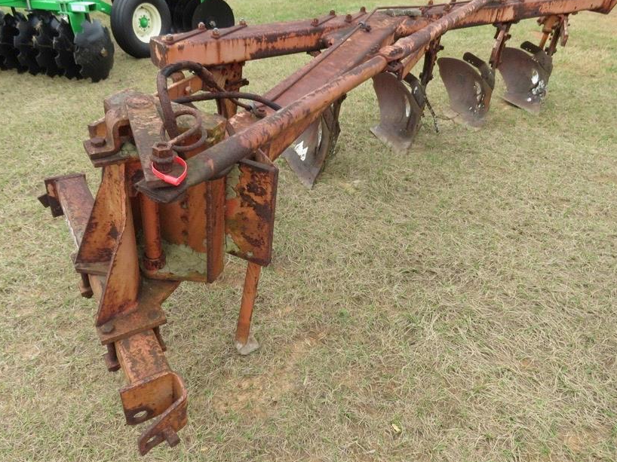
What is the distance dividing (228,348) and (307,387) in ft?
1.40

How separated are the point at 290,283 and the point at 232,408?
85cm

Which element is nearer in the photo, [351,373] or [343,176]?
[351,373]

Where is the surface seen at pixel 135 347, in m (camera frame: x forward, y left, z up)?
(1.45, 0.52, -0.35)

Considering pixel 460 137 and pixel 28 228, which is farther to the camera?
pixel 460 137

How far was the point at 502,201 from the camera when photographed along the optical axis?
354 cm

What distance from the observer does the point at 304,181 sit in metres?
3.65

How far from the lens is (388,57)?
247 cm

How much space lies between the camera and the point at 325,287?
2.70 m

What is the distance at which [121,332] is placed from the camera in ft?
4.79

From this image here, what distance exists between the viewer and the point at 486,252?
3.03m

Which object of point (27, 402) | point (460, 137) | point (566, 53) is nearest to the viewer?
point (27, 402)

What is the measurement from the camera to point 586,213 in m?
3.45

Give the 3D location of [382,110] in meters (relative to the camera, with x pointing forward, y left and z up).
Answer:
(4.46, -0.66, 1.08)

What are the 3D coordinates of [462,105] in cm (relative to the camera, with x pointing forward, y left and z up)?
(489, -150, 122)

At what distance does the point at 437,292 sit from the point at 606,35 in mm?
7478

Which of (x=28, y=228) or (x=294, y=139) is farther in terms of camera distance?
(x=28, y=228)

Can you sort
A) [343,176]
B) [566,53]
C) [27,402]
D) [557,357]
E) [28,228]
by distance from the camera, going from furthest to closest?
[566,53]
[343,176]
[28,228]
[557,357]
[27,402]

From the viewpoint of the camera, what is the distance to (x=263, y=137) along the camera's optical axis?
1518mm

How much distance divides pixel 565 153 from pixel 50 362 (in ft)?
13.6

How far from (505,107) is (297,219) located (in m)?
3.10

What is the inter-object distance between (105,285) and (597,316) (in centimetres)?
240

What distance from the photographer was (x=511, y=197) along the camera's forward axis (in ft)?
11.8
